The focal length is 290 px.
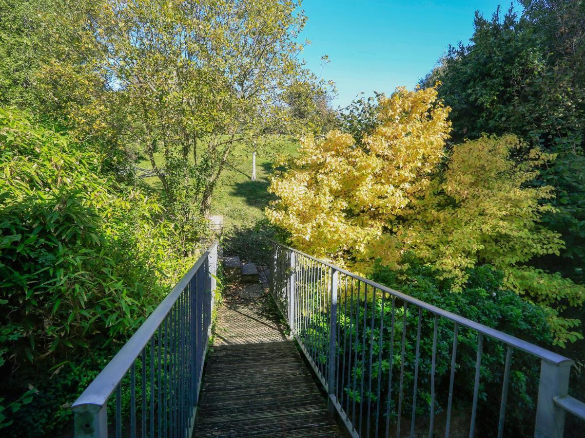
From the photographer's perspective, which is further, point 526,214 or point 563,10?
point 563,10

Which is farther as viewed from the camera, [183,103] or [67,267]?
[183,103]

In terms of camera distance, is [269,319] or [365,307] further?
[269,319]

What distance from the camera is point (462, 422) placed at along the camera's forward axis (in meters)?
4.09

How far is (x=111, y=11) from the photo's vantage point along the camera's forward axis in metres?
4.98

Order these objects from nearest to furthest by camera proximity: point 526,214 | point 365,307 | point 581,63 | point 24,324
point 365,307, point 24,324, point 526,214, point 581,63

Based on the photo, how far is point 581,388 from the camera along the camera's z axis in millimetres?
4469

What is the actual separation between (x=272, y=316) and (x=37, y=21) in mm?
8657

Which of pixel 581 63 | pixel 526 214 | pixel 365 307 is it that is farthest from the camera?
pixel 581 63

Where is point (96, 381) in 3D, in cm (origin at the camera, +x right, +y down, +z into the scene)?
(-42, 35, 62)

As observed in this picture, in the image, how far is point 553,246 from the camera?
178 inches

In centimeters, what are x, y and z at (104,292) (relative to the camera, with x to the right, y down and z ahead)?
(-171, 67, 266)

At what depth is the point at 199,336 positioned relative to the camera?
91.3 inches

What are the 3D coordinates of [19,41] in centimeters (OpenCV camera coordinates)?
(-700, -455, 748)

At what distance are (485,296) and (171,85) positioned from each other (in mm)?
5886

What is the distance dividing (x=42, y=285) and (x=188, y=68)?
13.7ft

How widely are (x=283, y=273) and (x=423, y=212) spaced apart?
3084mm

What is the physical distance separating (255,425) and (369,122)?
630cm

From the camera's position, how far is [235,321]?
483 cm

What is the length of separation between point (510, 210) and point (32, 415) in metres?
6.18

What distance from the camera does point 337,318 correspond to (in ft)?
8.98

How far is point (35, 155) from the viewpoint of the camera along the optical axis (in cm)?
365

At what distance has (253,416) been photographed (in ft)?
7.55
